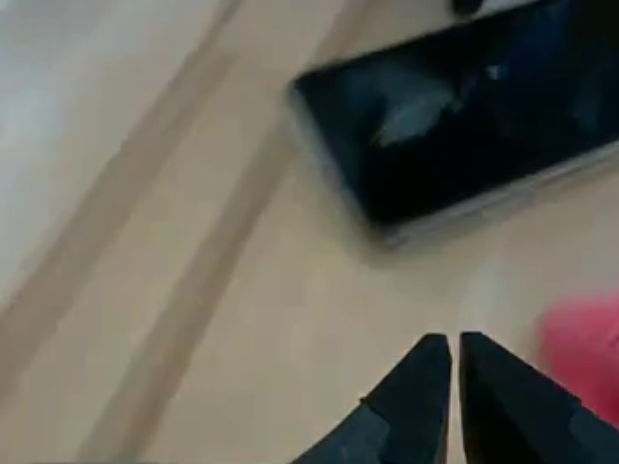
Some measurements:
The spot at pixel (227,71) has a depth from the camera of 224 millimetres.
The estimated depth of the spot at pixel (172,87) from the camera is 224 millimetres.
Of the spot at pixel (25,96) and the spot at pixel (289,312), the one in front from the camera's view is the spot at pixel (289,312).
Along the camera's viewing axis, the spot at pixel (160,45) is 239 millimetres out.
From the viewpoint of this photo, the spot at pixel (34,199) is 205 millimetres away.
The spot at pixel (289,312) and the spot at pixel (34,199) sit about 97 millimetres from each other.
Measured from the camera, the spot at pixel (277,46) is 227 millimetres away.
